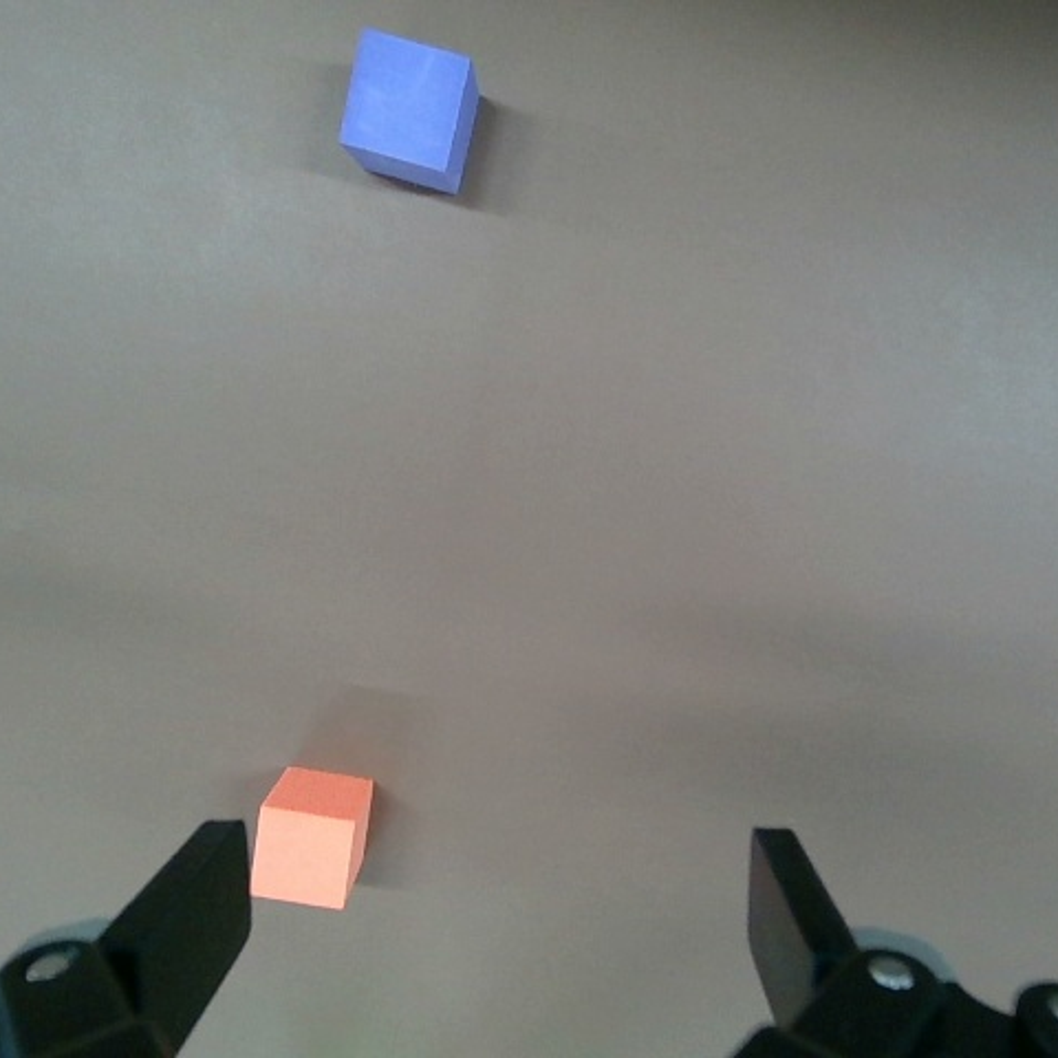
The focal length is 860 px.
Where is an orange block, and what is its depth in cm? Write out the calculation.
Pixel: (309, 838)
Edges: (300, 903), (321, 773)
Size in pixels = sqrt((321 - 300)^2 + (903 - 773)^2) = 132 px
True size ≈ 8.2 cm
Depth = focal length * true size / size in pixels = 860 * 8.2 / 132 = 53.4 cm
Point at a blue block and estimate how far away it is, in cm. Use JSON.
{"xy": [413, 98], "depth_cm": 45.4}
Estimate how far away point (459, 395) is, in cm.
54.4
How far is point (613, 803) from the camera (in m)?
0.597
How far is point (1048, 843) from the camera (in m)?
0.609
